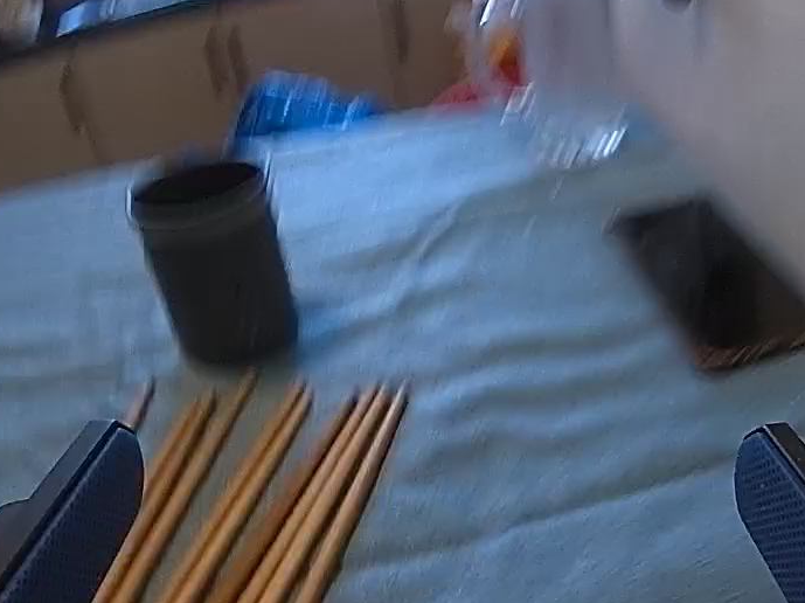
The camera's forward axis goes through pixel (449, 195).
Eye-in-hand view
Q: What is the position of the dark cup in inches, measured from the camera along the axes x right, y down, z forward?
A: (-4.5, 0.9, 14.1)
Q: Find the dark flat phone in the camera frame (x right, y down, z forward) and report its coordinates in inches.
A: (6.3, 1.4, 15.1)
